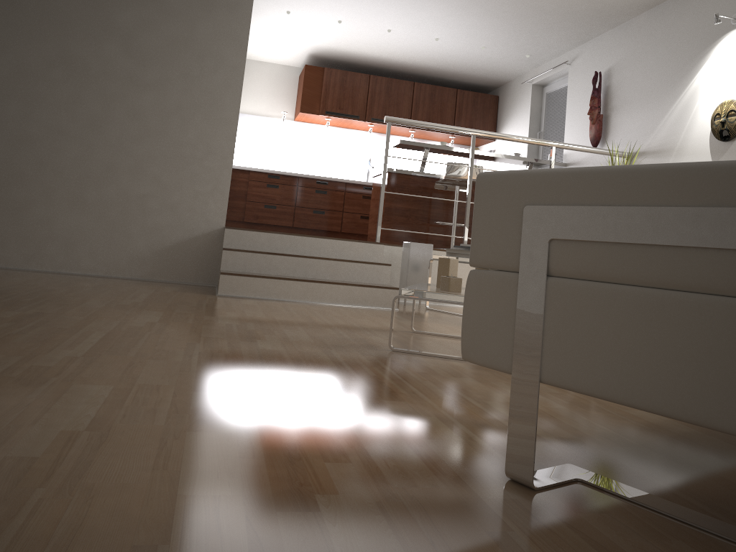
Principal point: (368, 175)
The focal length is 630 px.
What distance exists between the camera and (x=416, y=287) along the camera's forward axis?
266 centimetres

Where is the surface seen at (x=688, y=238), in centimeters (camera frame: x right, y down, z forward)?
(49, 10, 95)

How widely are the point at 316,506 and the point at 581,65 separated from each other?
21.2ft

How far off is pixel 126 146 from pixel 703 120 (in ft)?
14.5

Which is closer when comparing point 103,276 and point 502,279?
point 502,279

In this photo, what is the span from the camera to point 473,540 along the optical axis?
0.88m

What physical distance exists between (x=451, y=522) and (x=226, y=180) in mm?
4123

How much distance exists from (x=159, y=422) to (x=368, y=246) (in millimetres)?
3554

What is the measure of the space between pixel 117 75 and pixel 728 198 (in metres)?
4.58

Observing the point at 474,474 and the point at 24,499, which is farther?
the point at 474,474

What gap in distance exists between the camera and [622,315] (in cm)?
102

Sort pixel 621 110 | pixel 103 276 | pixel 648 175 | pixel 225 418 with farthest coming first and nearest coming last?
pixel 621 110 → pixel 103 276 → pixel 225 418 → pixel 648 175

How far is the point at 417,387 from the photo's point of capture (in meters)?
1.87

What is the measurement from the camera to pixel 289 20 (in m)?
6.95

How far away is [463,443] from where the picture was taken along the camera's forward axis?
1.35m

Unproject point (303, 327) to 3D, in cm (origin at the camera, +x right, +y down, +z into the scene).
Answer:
(-30, 71, 294)

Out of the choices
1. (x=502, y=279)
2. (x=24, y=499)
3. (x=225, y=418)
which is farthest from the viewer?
(x=225, y=418)

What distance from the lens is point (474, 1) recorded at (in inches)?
234

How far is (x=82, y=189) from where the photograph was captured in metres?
4.60

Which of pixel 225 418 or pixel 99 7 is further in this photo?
pixel 99 7

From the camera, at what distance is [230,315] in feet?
10.2

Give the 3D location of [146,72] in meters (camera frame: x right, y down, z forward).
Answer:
(-1.68, -0.78, 4.78)

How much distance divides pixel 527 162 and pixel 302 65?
3515 mm
